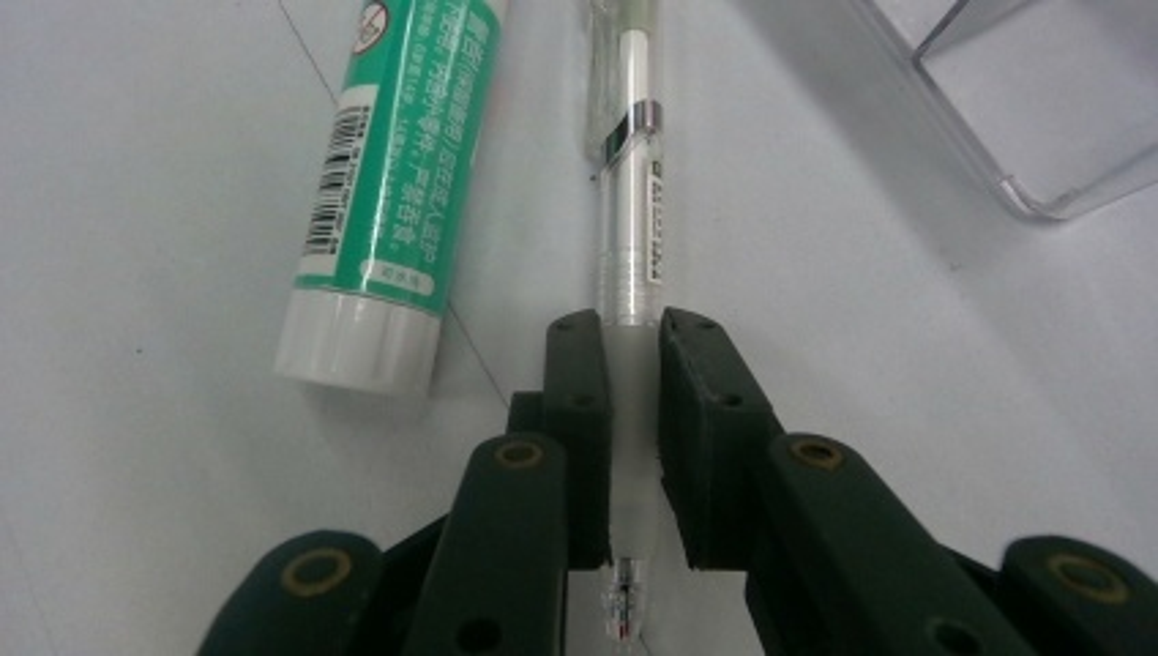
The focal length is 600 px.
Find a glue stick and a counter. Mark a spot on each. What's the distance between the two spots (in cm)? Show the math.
Glue stick: at (389, 176), depth ~ 9.4 cm
Counter: at (165, 452), depth ~ 11.4 cm
Difference across the image ~ 6.9 cm
Depth difference = 11.4 - 9.4 = 2.0 cm
Total distance = sqrt(difference across the image**2 + depth difference**2) = sqrt(6.9**2 + 2.0**2) = 7.2 cm
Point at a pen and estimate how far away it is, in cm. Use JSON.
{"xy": [632, 206], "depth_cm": 9.4}
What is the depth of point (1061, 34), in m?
0.121
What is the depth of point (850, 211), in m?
0.117
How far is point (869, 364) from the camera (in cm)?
11.2
